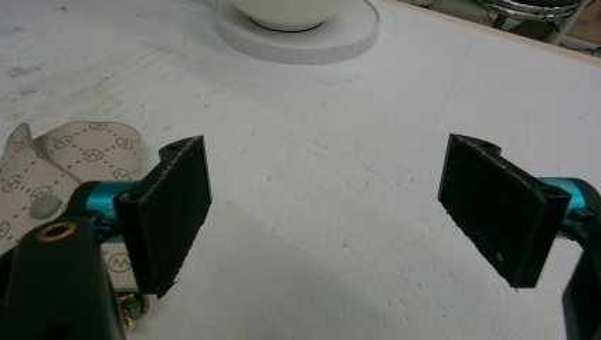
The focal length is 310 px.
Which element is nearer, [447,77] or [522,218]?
[522,218]

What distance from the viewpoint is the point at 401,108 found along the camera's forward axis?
23.5cm

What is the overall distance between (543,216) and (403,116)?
0.167 metres

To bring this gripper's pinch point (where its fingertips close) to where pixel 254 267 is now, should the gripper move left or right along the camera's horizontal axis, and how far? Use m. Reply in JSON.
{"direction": "left", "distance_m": 0.030}

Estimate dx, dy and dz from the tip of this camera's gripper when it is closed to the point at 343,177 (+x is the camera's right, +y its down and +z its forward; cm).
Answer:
(1.7, -0.2, 7.3)

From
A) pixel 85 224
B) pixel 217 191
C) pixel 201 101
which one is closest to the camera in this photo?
pixel 85 224

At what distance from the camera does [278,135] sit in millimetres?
205

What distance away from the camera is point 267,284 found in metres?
0.140

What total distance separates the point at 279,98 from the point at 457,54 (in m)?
0.192

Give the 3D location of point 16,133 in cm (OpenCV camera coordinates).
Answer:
(-14.1, -1.8, 15.2)

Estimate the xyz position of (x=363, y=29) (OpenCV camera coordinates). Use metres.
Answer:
(0.061, -0.134, 0.293)

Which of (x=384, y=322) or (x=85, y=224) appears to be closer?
(x=85, y=224)

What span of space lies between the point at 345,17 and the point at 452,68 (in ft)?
0.377

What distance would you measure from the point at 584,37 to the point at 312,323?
2.265 m

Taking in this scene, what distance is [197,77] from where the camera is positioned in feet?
0.794

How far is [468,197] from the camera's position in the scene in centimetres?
9.5

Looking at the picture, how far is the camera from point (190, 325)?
0.127 meters

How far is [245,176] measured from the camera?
0.180m

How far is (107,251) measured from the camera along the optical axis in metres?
0.116

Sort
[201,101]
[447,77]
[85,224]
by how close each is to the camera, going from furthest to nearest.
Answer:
[447,77], [201,101], [85,224]

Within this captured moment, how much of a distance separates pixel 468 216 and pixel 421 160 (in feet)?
0.358

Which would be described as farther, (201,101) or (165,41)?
(165,41)

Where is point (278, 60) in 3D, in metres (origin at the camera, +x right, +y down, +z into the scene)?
(-0.018, -0.094, 0.264)

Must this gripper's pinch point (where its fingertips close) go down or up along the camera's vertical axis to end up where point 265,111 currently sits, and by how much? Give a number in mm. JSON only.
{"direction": "up", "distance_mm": 48}

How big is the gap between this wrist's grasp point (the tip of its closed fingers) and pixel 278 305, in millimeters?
60

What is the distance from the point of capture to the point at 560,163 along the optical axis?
207 millimetres
